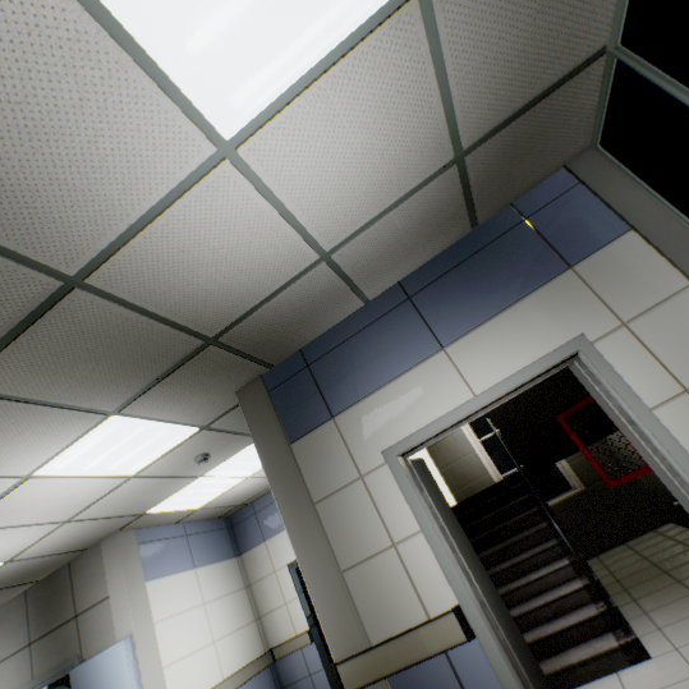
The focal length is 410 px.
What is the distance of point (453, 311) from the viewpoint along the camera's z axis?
307 centimetres

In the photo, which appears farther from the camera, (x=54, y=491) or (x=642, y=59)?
(x=54, y=491)

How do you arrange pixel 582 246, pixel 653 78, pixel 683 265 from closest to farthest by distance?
pixel 653 78, pixel 683 265, pixel 582 246

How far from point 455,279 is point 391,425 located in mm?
1203

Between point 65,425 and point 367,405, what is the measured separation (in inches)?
86.9

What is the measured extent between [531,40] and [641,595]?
562 centimetres

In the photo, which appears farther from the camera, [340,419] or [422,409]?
[340,419]

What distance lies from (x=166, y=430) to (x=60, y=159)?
261 cm

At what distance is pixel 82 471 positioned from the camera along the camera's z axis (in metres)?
3.56

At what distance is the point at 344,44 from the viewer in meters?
1.69

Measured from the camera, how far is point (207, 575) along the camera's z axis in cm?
613

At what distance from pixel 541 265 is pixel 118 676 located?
600 centimetres

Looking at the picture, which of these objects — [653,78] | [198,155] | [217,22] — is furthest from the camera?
[653,78]

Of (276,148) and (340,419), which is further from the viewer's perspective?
(340,419)

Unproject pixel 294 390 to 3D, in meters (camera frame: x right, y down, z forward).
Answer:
(-0.42, 0.39, 3.42)

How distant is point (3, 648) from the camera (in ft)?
18.0

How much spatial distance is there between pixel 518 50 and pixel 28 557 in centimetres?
663

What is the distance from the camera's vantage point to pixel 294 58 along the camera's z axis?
164cm

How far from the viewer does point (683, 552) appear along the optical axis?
5.28m

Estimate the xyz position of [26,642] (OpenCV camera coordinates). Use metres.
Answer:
(-4.30, 4.03, 5.35)

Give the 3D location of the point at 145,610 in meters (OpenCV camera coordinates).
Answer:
(-2.49, 3.31, 4.96)

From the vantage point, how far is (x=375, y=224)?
8.67ft

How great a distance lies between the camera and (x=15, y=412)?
101 inches
